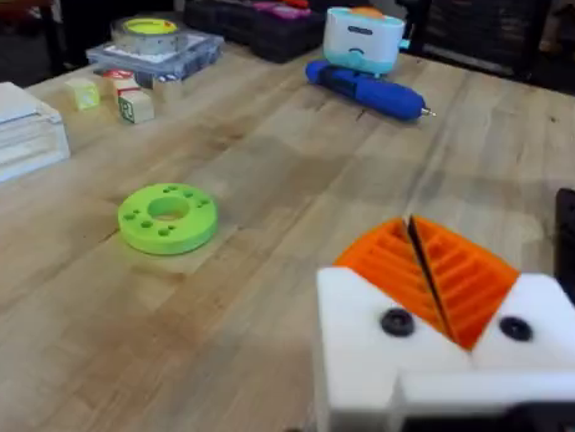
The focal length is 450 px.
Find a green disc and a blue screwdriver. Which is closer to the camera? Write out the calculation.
Green disc: pixel (168, 212), depth ≈ 43.9 cm
Blue screwdriver: pixel (381, 95), depth ≈ 66.5 cm
Depths: 43.9 < 66.5
Closer: green disc
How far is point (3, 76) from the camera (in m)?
2.534
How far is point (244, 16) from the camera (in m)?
0.814
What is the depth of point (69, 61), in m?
2.509
